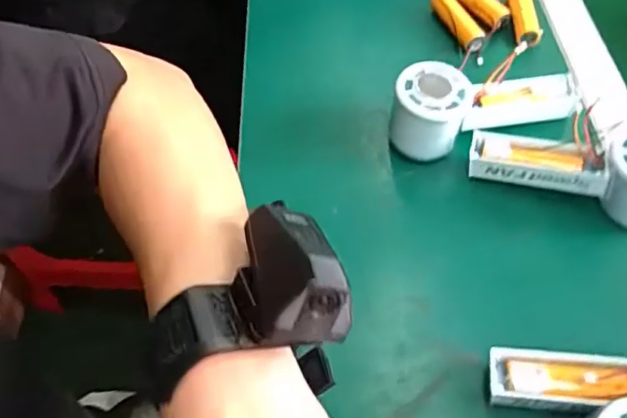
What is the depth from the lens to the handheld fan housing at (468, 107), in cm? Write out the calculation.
Edge pixels: (388, 138), (571, 79)
Physical size across the line of sight: about 15.4 cm
Size in the image = sqrt((571 - 388)^2 + (138 - 79)^2) = 192 px
Focal length: about 560 px
Depth = focal length * physical size / size in the image = 560 * 15.4 / 192 = 44.9 cm
